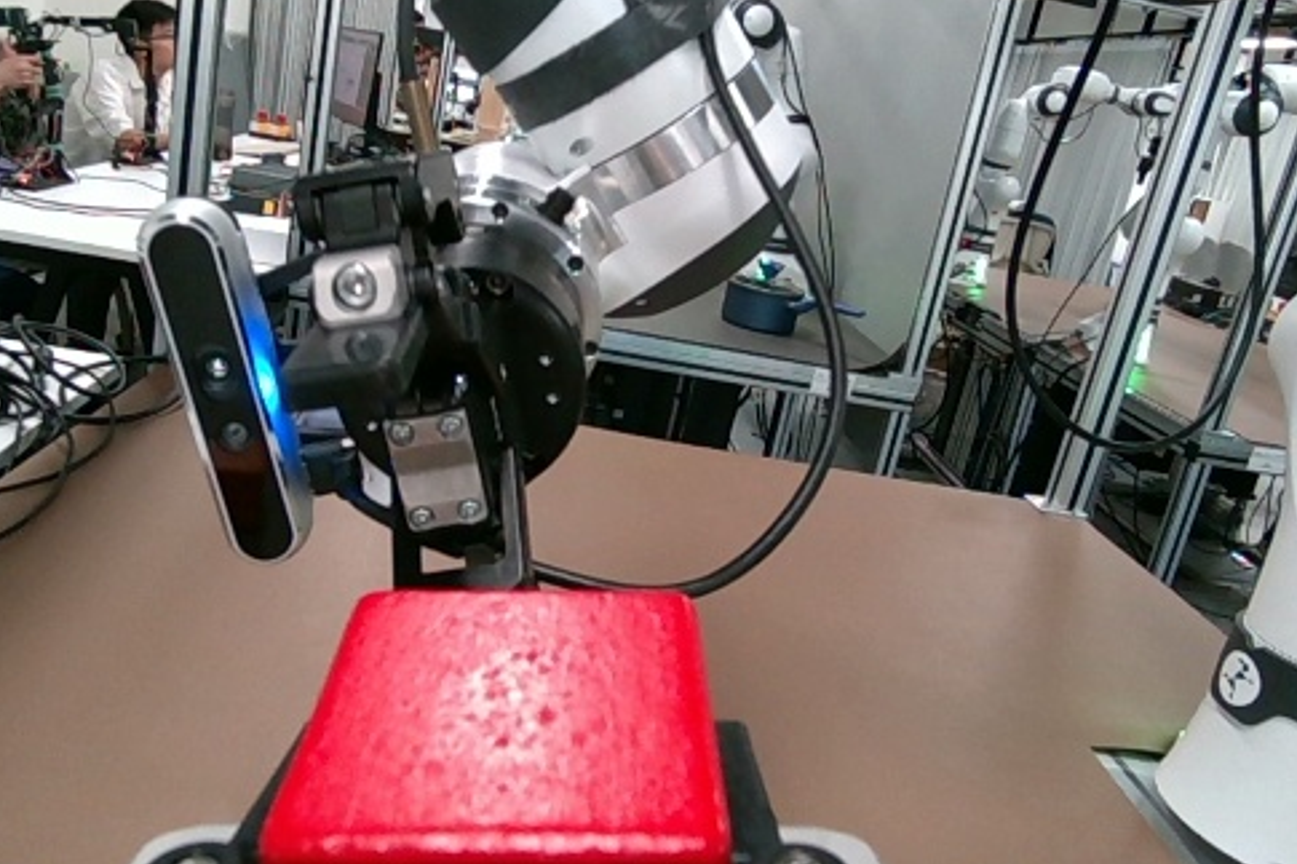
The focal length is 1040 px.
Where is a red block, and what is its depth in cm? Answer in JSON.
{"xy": [493, 838], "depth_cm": 10.2}
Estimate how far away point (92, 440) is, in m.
1.069
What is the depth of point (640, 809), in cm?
10.4
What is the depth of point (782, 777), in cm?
73.0
